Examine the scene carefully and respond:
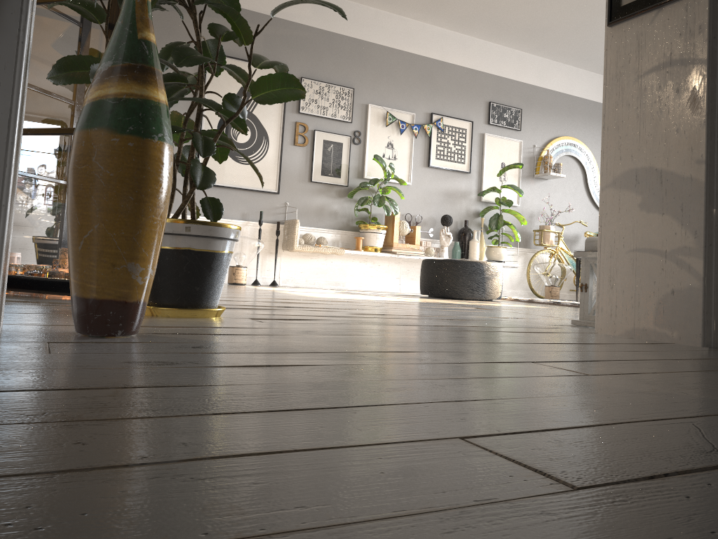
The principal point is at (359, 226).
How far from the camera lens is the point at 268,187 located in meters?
5.96

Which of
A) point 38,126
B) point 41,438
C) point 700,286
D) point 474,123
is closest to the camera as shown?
point 41,438

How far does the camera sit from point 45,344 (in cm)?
114

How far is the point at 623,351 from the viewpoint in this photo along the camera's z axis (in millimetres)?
1704

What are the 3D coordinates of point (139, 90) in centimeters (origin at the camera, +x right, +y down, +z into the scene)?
(-46, -29, 131)

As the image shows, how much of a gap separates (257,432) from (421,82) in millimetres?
6556

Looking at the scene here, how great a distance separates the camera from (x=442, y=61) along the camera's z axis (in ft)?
23.0

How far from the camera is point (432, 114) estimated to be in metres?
6.89

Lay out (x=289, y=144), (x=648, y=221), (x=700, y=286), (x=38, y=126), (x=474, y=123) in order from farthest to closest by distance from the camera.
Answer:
(x=474, y=123)
(x=289, y=144)
(x=38, y=126)
(x=648, y=221)
(x=700, y=286)

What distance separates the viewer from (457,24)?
22.7 feet

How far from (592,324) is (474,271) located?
8.49 feet

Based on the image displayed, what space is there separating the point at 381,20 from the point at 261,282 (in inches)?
121

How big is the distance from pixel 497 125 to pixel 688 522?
7.16 m

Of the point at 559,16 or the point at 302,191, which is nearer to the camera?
the point at 302,191

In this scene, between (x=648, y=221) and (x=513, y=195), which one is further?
(x=513, y=195)

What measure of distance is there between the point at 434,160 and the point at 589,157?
244 centimetres

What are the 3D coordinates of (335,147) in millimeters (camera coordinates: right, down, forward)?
(-239, -814, 6318)

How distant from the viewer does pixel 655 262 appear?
7.02 feet

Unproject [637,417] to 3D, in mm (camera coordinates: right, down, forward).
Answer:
(365, 249, 814)

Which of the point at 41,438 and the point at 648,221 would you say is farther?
the point at 648,221

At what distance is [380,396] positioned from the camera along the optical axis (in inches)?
33.5

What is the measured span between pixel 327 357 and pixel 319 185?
5.08 metres

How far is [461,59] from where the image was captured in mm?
7147
